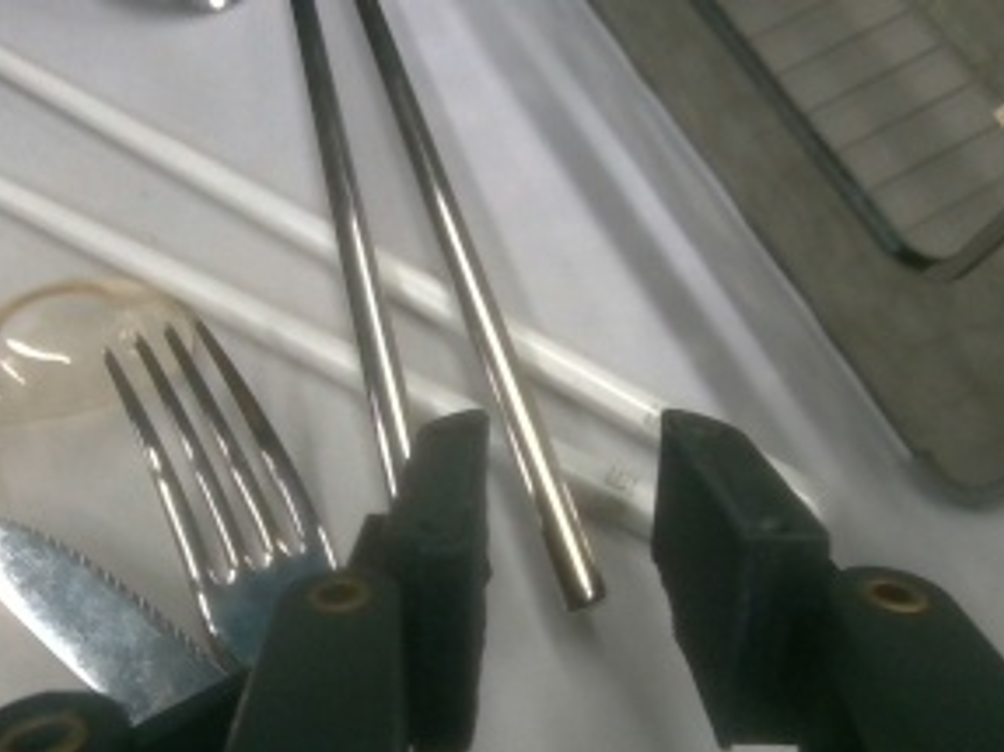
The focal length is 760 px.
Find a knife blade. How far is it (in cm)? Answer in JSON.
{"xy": [103, 631], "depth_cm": 12.0}
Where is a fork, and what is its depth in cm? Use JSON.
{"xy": [274, 550], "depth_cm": 13.0}
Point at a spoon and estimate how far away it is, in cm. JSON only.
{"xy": [19, 376], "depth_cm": 13.9}
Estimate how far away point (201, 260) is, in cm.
14.8
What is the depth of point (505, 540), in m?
0.131
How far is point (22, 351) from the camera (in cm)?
14.1
